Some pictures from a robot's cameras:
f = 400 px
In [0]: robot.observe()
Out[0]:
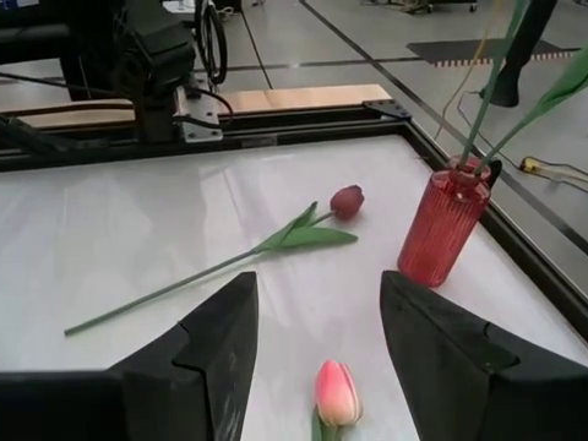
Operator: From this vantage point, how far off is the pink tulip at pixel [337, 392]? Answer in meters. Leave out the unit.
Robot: 0.280
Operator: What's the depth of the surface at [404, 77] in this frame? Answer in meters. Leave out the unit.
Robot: 3.007
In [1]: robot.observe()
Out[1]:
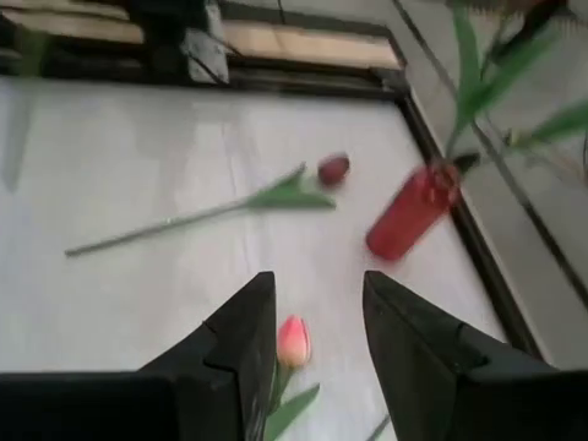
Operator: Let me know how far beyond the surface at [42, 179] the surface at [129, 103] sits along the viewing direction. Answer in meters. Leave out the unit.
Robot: 0.093
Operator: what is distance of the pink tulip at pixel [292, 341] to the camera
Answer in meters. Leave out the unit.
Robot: 0.346
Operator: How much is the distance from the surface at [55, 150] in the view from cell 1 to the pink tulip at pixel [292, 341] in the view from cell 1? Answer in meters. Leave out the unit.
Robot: 0.336
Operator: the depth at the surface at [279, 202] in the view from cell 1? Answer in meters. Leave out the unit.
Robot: 0.468
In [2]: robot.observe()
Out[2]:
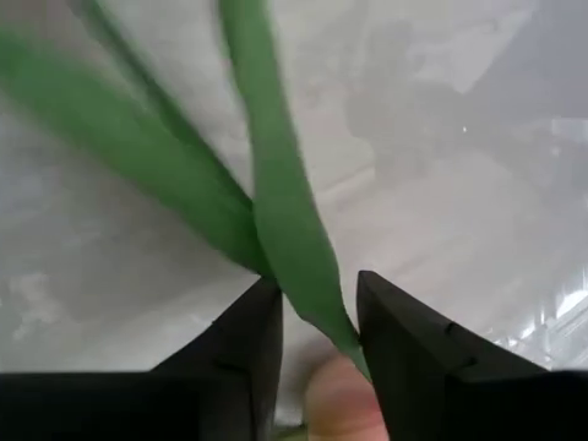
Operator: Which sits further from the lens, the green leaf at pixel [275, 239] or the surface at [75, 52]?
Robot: green leaf at pixel [275, 239]
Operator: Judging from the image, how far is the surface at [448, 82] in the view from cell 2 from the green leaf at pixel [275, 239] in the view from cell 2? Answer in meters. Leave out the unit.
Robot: 0.083
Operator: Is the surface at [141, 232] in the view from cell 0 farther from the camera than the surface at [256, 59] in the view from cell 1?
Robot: no
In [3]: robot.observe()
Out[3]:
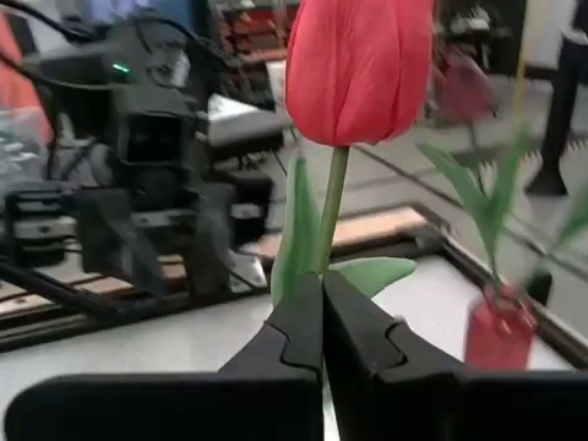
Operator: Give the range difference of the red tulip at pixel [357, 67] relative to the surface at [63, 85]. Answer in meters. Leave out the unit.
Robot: -0.185
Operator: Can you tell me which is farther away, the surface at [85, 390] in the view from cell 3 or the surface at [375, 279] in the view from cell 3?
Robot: surface at [375, 279] in the view from cell 3
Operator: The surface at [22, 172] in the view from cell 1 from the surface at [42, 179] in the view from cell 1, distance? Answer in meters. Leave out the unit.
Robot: 0.022
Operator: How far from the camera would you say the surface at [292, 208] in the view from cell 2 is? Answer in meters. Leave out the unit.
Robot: 0.121
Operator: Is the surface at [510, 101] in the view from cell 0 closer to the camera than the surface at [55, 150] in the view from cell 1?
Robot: no
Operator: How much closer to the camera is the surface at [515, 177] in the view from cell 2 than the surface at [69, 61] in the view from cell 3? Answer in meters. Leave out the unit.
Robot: 0.118
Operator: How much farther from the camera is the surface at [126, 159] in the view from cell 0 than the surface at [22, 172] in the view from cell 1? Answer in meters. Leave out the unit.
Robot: 0.111
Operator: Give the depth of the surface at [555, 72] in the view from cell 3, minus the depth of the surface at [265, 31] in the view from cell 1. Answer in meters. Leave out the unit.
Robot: 1.844
